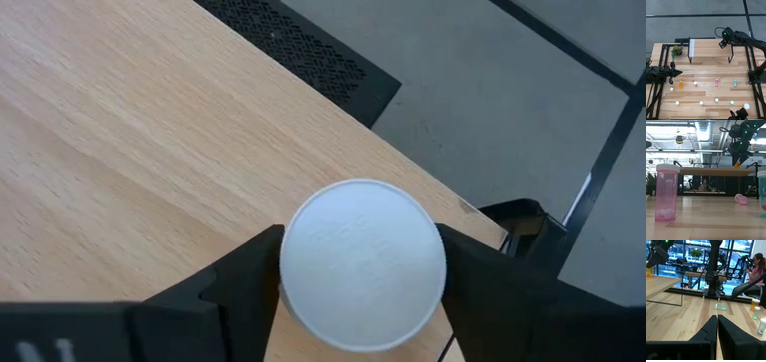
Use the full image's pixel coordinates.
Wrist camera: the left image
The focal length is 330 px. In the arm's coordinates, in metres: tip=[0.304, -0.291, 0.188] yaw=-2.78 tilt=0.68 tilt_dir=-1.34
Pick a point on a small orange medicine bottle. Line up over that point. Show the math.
Small orange medicine bottle: pixel (362, 264)
Going straight down, the gripper lands at: (358, 238)
Error right in the image ≈ -0.004 m
Error up in the image ≈ -0.010 m
Image right, in the arm's axes = (cos(yaw), sin(yaw)) = (cos(-2.78), sin(-2.78)) = (-0.935, -0.354)
Image up, in the arm's axes = (-sin(yaw), cos(yaw)) = (0.354, -0.935)
Move = error right × image right + error up × image up = -0.004 × (-0.935, -0.354) + (-0.010) × (0.354, -0.935) = (0.000, 0.011) m
Target = tip + move = (0.304, -0.291) + (0.000, 0.011) = (0.304, -0.280) m
Length of the move = √(0.000² + 0.011²) = 0.011 m
Lined up before the move (within 0.02 m)? 0.011 < 0.02, so yes
